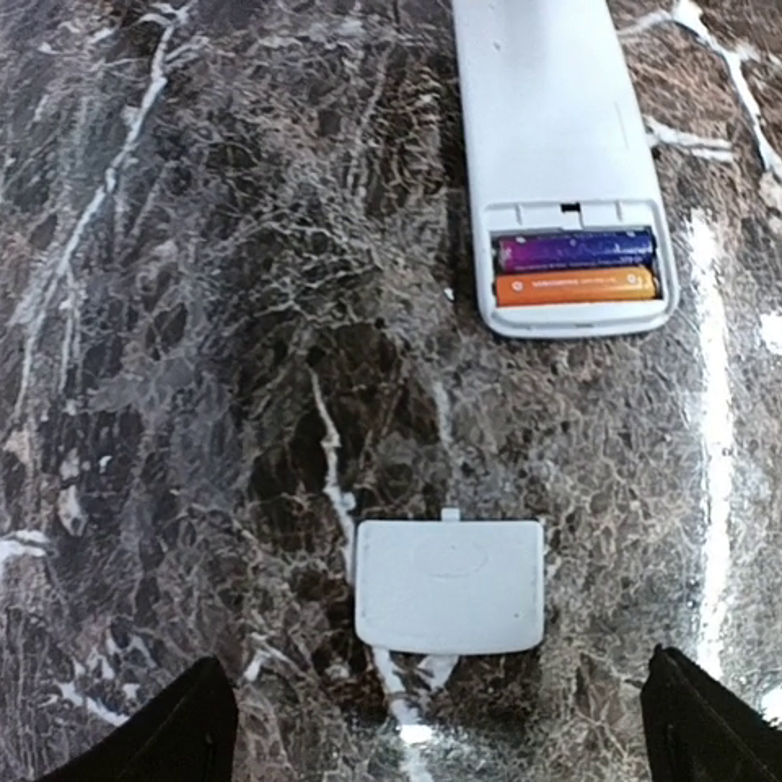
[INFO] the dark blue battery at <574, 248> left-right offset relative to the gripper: right 3.6 cm
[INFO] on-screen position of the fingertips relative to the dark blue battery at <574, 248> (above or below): below
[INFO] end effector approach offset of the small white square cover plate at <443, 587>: 4.3 cm
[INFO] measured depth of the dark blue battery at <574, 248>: 14.3 cm
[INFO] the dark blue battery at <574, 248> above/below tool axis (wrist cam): up 6.4 cm
